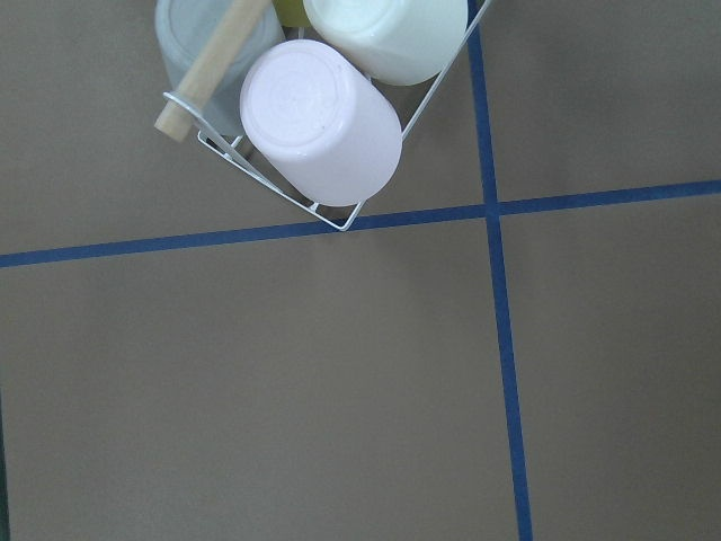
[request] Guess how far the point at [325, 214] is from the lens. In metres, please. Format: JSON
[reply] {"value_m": 0.394}
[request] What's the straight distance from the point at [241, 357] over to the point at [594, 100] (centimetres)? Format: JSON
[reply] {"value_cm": 32.3}
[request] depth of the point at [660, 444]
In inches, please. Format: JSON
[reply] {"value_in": 14.7}
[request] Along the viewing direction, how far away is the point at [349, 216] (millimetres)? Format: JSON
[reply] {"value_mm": 386}
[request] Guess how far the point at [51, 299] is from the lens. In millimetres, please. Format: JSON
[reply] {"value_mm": 409}
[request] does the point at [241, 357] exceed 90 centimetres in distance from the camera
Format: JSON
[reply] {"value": false}
